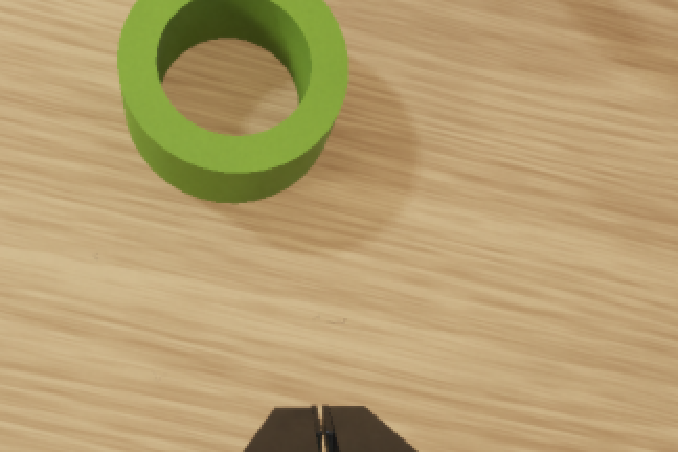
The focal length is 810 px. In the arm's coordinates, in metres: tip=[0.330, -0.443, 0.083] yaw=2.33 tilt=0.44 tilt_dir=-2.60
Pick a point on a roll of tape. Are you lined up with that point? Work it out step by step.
Roll of tape: pixel (252, 17)
Going straight down, the gripper lands at: (305, 422)
Gap right in the image ≈ -0.012 m
Gap up in the image ≈ 0.088 m
Image right, in the arm's axes = (cos(yaw), sin(yaw)) = (cos(2.33), sin(2.33)) = (-0.688, 0.725)
Image up, in the arm's axes = (-sin(yaw), cos(yaw)) = (-0.725, -0.688)
Move = gap right * image right + gap up * image up = -0.012 * (-0.688, 0.725) + 0.088 * (-0.725, -0.688) = (-0.056, -0.069) m
Goal = tip + move = (0.330, -0.443) + (-0.056, -0.069) = (0.274, -0.512) m
Length of the move = sqrt((-0.056)^2 + (-0.069)^2) = 0.089 m
Lined up (within 0.02 m)? 0.089 >= 0.02, so no
